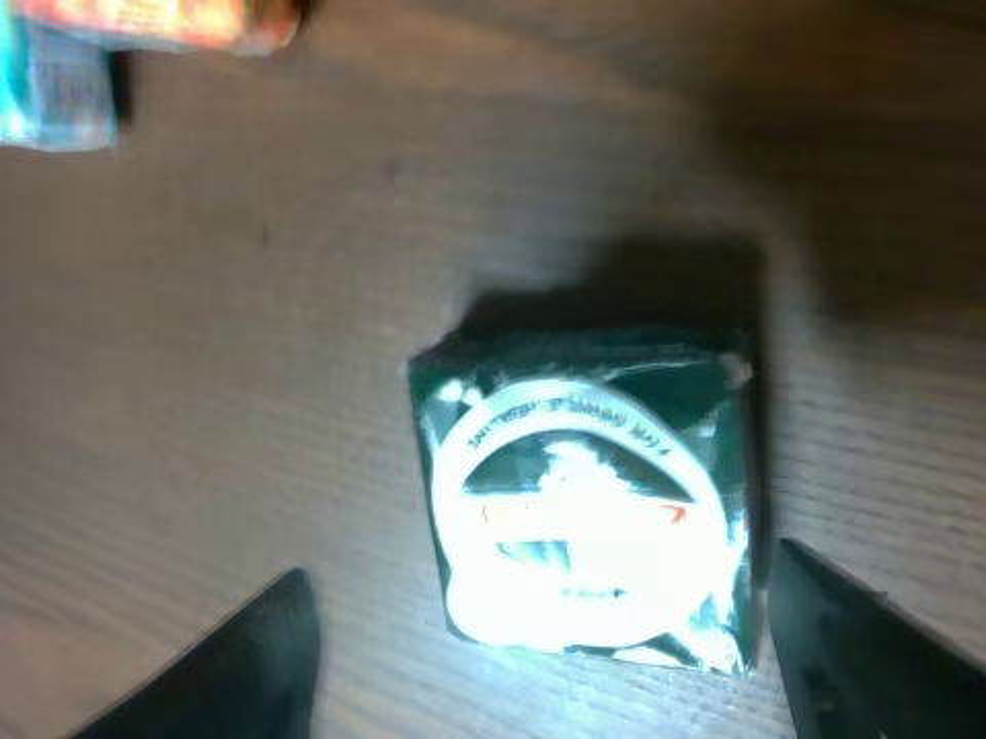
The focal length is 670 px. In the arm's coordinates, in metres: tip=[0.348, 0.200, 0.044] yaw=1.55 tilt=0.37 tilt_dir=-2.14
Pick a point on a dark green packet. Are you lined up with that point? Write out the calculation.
Dark green packet: pixel (588, 442)
Going straight down, the gripper lands at: (569, 523)
Gap right in the picture: about 0.003 m
Gap up in the picture: about 0.017 m
Picture right, in the arm's axes = (cos(yaw), sin(yaw)) = (cos(1.55), sin(1.55)) = (0.021, 1.000)
Picture up, in the arm's axes = (-sin(yaw), cos(yaw)) = (-1.000, 0.021)
Move = gap right * picture right + gap up * picture up = 0.003 * (0.021, 1.000) + 0.017 * (-1.000, 0.021) = (-0.017, 0.003) m
New position = tip + move = (0.348, 0.200) + (-0.017, 0.003) = (0.331, 0.203) m
Distance to move = sqrt((-0.017)^2 + 0.003^2) = 0.017 m
Lined up (within 0.02 m)? 0.017 < 0.02, so yes
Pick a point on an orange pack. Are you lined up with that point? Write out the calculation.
Orange pack: pixel (222, 29)
Going straight down, the gripper lands at: (569, 523)
Gap right in the picture: about -0.067 m
Gap up in the picture: about 0.088 m
Picture right, in the arm's axes = (cos(yaw), sin(yaw)) = (cos(1.55), sin(1.55)) = (0.021, 1.000)
Picture up, in the arm's axes = (-sin(yaw), cos(yaw)) = (-1.000, 0.021)
Move = gap right * picture right + gap up * picture up = -0.067 * (0.021, 1.000) + 0.088 * (-1.000, 0.021) = (-0.089, -0.065) m
New position = tip + move = (0.348, 0.200) + (-0.089, -0.065) = (0.259, 0.135) m
Distance to move = sqrt((-0.089)^2 + (-0.065)^2) = 0.110 m
Lined up (within 0.02 m)? 0.110 >= 0.02, so no
